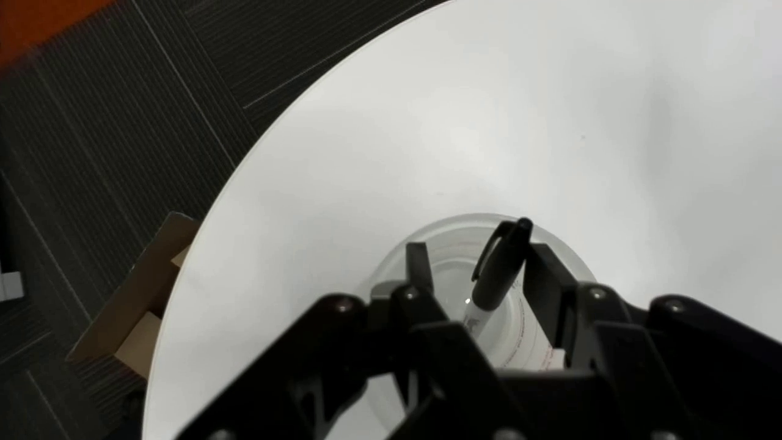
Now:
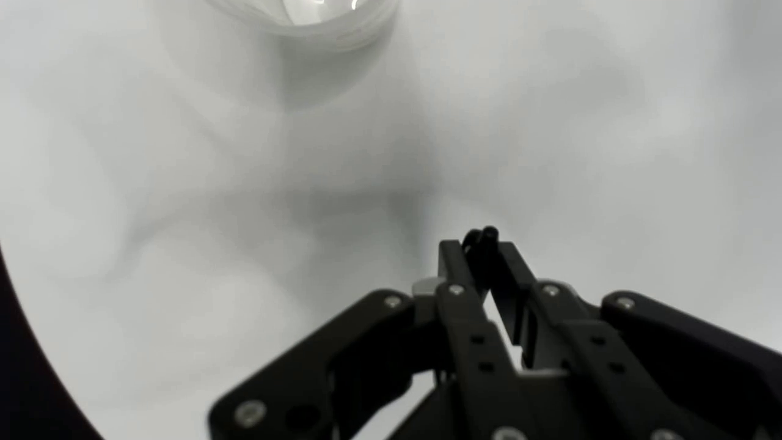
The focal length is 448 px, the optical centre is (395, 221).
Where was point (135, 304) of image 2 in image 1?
out of view
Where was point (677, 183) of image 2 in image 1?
out of view
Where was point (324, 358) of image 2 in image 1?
on the gripper
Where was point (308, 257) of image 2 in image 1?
out of view
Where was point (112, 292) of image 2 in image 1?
out of view
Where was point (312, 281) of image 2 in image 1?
out of view
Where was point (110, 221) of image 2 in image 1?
out of view
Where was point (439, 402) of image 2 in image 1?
on the gripper
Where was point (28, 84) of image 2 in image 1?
out of view
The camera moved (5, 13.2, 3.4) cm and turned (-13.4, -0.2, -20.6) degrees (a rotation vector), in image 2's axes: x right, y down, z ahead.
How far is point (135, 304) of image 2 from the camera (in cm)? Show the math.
Same point in image 1: out of view, so can't triangulate
Depth ~ 29.1 cm
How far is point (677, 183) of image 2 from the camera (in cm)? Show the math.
Same point in image 1: out of view, so can't triangulate
Depth ~ 26.6 cm
